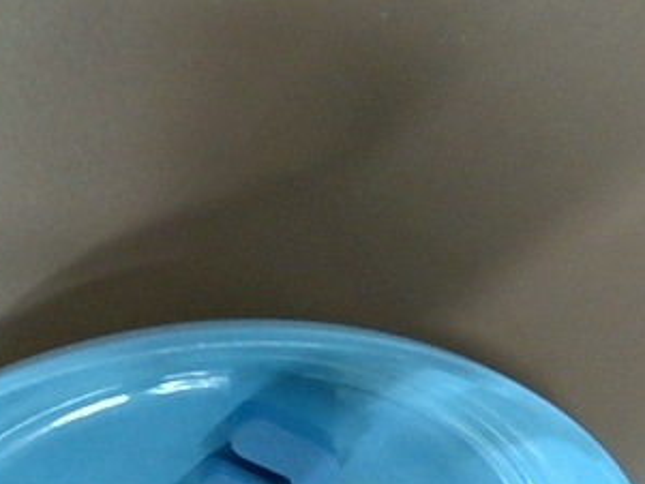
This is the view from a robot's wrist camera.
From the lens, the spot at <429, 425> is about 17cm away.
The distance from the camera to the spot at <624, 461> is 20cm.
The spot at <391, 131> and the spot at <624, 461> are 10cm apart.
